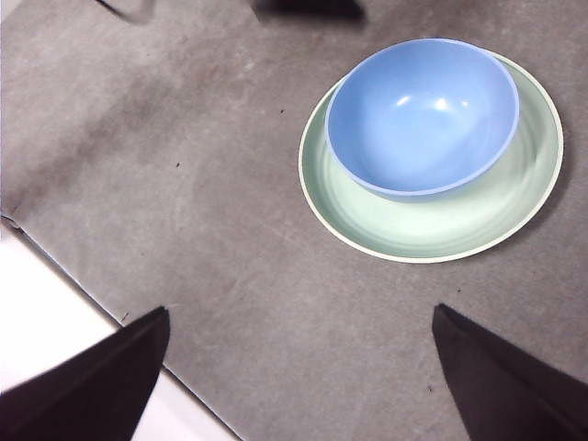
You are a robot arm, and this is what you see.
1. Out of the spot at pixel [257, 27] and the spot at pixel [358, 99], which one is the farther away?
the spot at pixel [257, 27]
2. Can the camera see the bowl right now?
yep
3. Do you have the plate in sight?
yep
4. does the spot at pixel [198, 352] sit further than 20 centimetres away from the lens
yep
